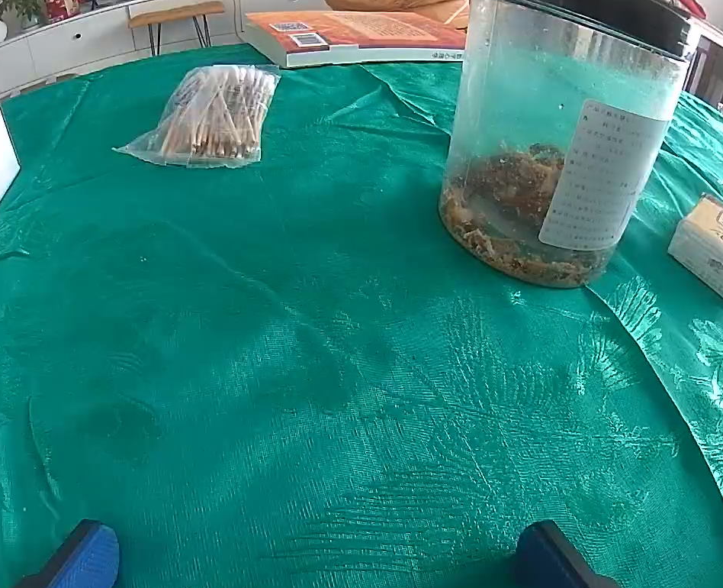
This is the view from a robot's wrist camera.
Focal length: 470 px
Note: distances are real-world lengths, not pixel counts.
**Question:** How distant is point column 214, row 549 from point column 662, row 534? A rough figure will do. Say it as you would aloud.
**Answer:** five inches

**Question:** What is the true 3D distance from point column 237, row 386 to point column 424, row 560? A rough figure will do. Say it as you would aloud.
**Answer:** three inches

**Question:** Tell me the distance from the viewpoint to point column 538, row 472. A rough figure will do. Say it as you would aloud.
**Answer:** five inches

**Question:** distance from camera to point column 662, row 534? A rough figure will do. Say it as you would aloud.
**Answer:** four inches

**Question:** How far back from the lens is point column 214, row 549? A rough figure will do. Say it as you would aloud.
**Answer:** four inches

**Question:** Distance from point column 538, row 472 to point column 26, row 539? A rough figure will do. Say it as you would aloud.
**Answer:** six inches

